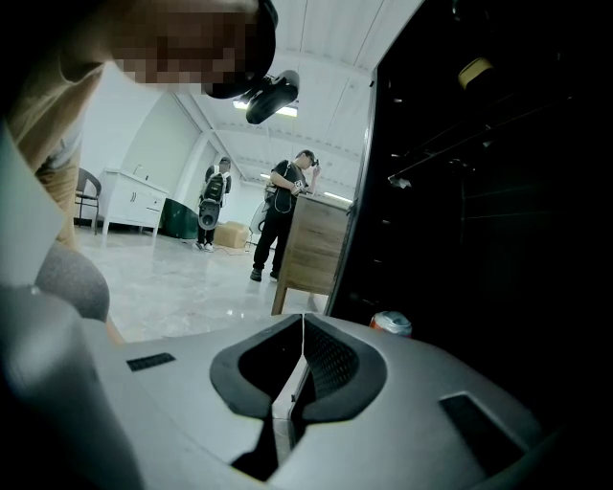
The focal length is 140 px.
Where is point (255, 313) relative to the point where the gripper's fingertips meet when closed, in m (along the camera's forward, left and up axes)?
(0.728, 0.329, -0.404)

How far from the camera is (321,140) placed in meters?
3.211

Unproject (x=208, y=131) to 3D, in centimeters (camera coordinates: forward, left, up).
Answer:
(296.7, 278.9, 309.3)

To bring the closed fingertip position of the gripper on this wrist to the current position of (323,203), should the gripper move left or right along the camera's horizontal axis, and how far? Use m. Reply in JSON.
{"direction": "right", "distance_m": 0.099}

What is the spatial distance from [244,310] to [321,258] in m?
0.591

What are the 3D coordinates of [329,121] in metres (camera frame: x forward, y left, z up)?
(2.491, -0.440, 2.537)

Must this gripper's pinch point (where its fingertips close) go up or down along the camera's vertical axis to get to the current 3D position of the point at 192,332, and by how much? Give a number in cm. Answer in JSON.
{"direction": "down", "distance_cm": 34.1}

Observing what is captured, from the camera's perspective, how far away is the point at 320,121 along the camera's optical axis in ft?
8.349

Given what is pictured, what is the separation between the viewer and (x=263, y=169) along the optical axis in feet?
15.483

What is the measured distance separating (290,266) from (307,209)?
349 mm

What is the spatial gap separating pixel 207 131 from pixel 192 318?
4742 mm

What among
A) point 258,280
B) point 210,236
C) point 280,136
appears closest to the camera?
point 258,280

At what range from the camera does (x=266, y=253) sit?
1.640 m

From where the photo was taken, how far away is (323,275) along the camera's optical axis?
85.3 centimetres

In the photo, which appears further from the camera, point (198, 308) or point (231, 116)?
point (231, 116)

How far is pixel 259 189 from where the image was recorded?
15.920ft

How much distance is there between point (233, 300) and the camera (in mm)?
902

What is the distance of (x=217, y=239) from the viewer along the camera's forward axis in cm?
347.6

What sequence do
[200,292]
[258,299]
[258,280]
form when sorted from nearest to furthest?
[200,292] → [258,299] → [258,280]

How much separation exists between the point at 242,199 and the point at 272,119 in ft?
9.430

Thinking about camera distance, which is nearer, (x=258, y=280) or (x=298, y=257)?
(x=298, y=257)

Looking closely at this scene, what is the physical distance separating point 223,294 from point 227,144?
505.2 cm

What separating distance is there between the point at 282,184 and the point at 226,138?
155.64 inches

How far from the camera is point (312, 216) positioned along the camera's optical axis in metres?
0.841

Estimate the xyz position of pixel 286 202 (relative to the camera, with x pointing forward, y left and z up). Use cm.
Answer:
(157.8, 23.7, 44.4)

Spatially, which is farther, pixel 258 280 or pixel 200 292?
pixel 258 280

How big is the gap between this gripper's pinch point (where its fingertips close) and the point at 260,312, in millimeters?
918
